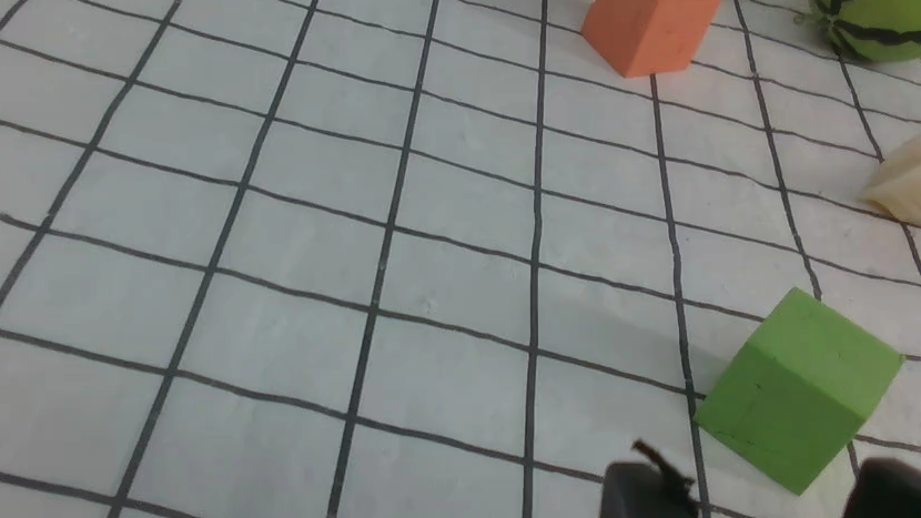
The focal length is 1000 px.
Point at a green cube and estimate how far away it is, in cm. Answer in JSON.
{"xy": [791, 402], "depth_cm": 26.5}
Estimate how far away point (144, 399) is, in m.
0.249
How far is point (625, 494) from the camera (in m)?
0.105
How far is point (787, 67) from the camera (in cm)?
47.6
